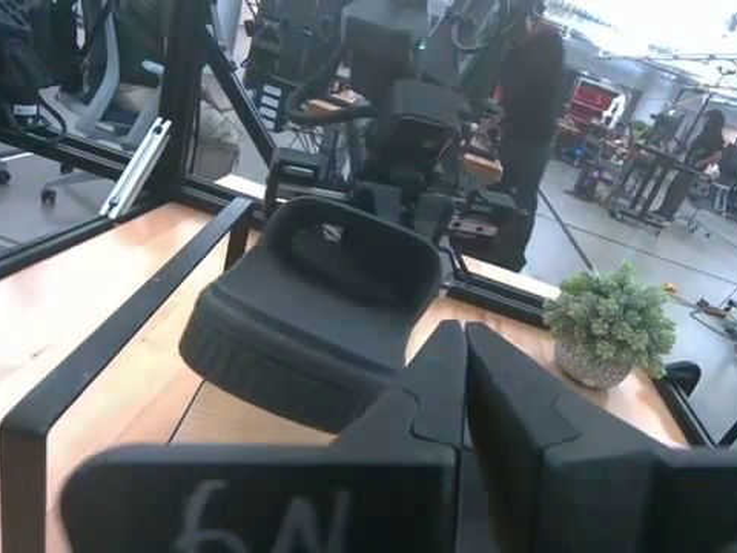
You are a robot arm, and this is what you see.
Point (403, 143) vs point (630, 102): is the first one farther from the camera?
No

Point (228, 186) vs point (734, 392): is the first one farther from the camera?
No

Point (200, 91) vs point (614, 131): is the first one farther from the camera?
No

